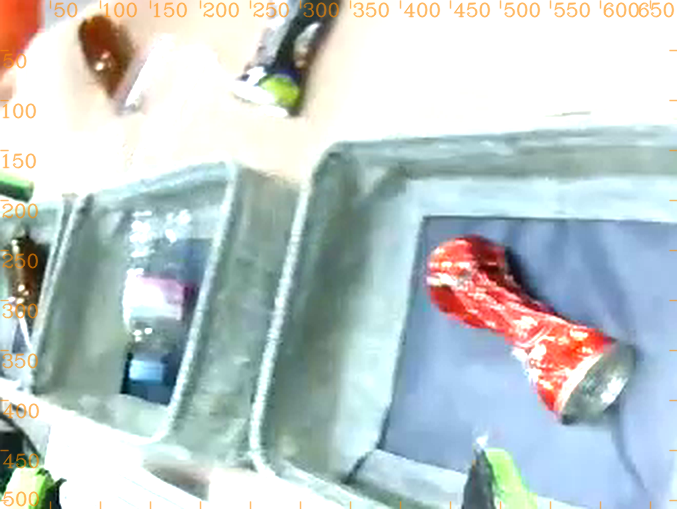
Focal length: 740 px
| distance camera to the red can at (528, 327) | 390 millimeters |
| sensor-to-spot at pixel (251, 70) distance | 613 millimeters |
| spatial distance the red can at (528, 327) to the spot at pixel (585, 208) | 86 millimeters |
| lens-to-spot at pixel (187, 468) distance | 631 millimeters |
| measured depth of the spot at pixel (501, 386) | 439 millimeters |
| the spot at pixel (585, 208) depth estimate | 424 millimeters |
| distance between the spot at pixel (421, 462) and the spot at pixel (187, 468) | 257 millimeters |
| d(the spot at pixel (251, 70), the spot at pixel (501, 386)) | 338 millimeters |
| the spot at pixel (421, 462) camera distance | 463 millimeters |
